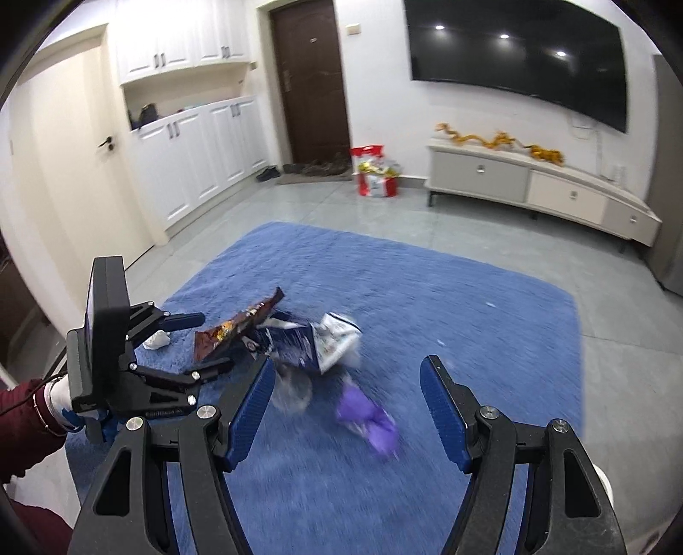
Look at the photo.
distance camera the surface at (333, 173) 218cm.
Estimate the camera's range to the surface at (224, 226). 171cm.
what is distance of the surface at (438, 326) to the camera 28cm.
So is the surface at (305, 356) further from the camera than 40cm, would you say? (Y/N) N.
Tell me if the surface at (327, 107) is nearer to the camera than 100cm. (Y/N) N.
